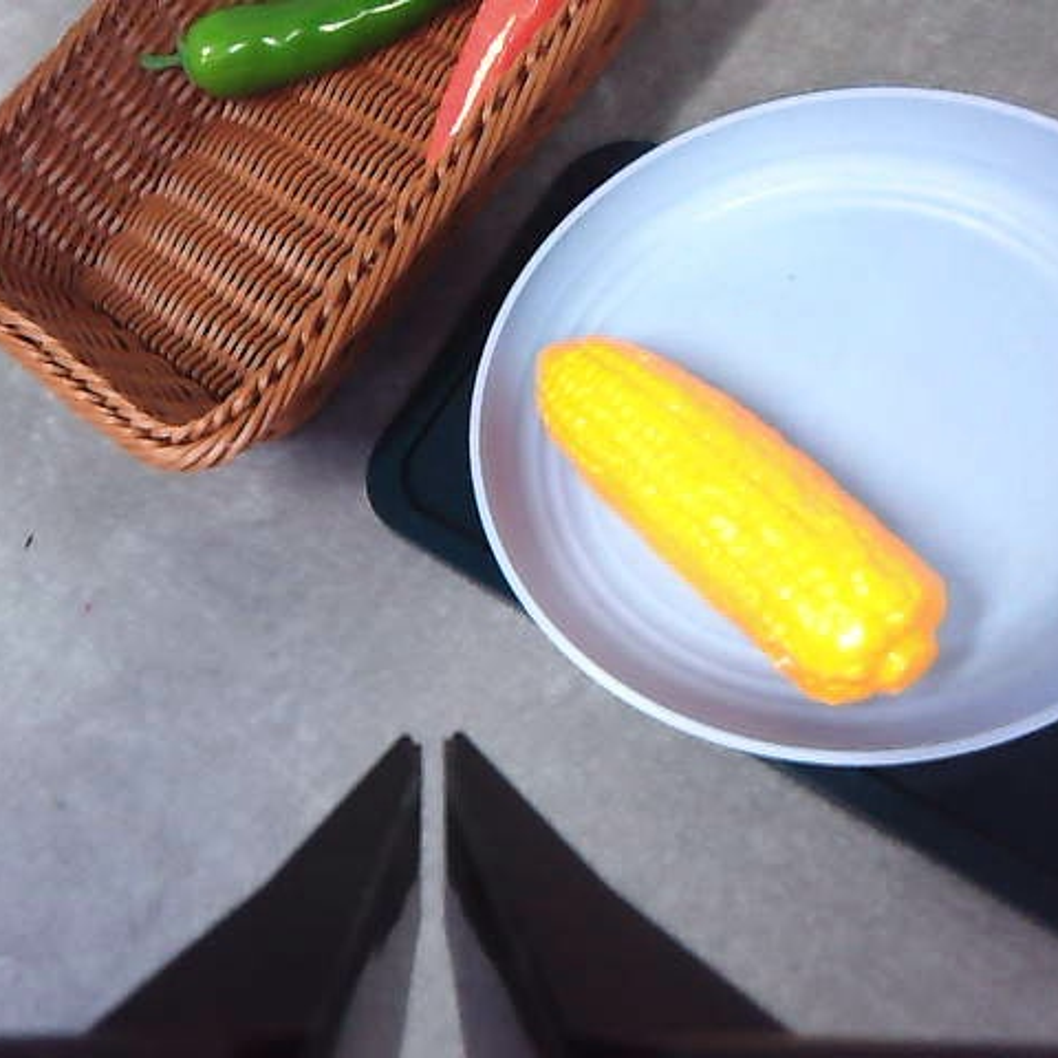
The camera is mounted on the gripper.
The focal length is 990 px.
Input: Which one is more distant from the lens: the basket at (181, 254) or the corn at (735, 508)? Answer in a sentence.
Output: The basket is farther.
Input: What would a ruler say the corn at (735, 508) is, lengthwise? Measure in mm. Answer in a sentence.
Output: It's 134 mm long.
Input: width of the corn at (735, 508)? Measure in mm. Tell me briefly.
Output: Close to 42 mm.
Input: Say which is nearer to the lens: the green pepper at (245, 49) or the plate at (882, 263). Tell me briefly.
Output: Going with the plate.
